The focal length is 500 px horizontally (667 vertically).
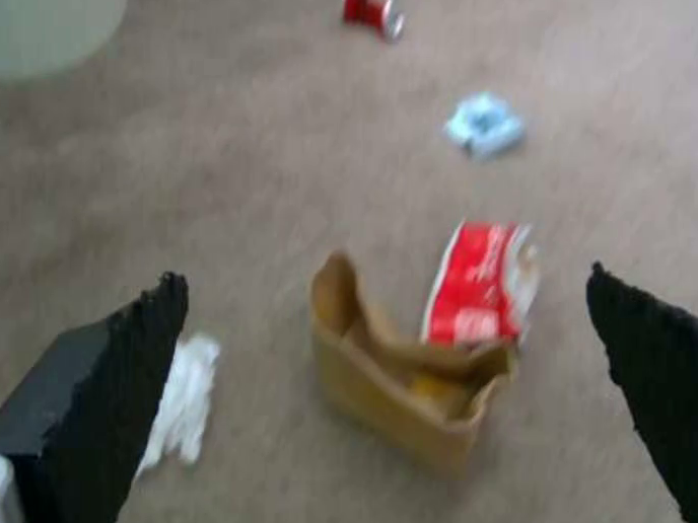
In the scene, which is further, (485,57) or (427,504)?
(485,57)

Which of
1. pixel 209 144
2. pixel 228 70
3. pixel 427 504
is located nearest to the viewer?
pixel 427 504

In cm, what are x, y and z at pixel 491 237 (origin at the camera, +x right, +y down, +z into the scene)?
(14.9, -1.8, 51.4)

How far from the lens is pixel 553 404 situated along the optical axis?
1.378ft

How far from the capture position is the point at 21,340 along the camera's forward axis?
42.8cm

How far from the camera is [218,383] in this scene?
1.357ft

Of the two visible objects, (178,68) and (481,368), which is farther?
(178,68)

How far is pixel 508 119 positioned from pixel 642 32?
47.6 cm

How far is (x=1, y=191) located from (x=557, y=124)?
71.5 centimetres

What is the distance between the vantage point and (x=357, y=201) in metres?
0.58

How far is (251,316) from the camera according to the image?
0.47 meters

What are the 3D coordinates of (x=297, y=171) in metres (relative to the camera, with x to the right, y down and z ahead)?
(-0.062, -0.082, 0.610)

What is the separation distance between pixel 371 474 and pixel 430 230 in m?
0.25

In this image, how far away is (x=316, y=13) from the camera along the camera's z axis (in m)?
0.92

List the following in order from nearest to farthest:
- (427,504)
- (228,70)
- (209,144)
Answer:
1. (427,504)
2. (209,144)
3. (228,70)

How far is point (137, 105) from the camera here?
0.68 metres

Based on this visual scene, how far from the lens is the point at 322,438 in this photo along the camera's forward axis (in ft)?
1.27

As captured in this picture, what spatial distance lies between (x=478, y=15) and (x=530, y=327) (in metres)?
0.63

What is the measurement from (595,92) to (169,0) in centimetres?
74.1

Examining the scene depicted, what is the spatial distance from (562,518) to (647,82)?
68.3 centimetres

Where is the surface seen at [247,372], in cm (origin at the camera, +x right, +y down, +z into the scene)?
(-8.8, 7.2, 42.4)

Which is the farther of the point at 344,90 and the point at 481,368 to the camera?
the point at 344,90

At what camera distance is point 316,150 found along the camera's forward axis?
2.109ft
